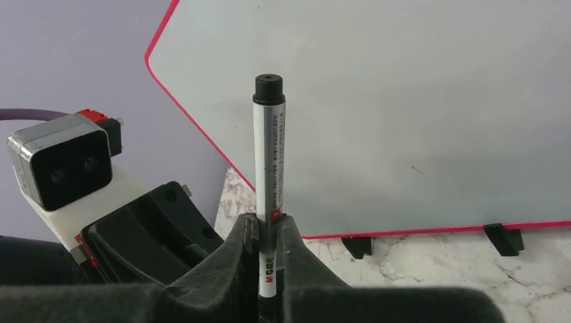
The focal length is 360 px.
[request] Who's farther from the camera here, the spot at x=497, y=278 or the spot at x=113, y=187? Answer in a sentence.
[reply] Ranking the spot at x=497, y=278 and the spot at x=113, y=187 by depth, the farther comes out as the spot at x=497, y=278.
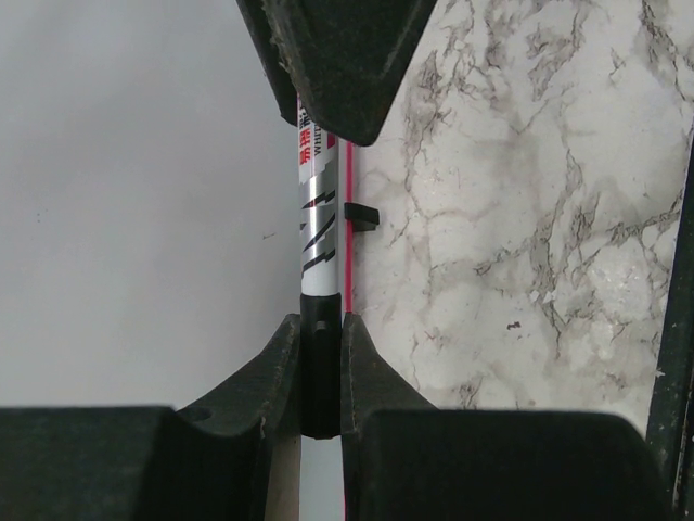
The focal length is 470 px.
[request] Who's farther from the camera here, the spot at x=333, y=371 or the spot at x=399, y=331? Answer in a sentence.
[reply] Ranking the spot at x=333, y=371 and the spot at x=399, y=331 by depth, the farther comes out as the spot at x=399, y=331.
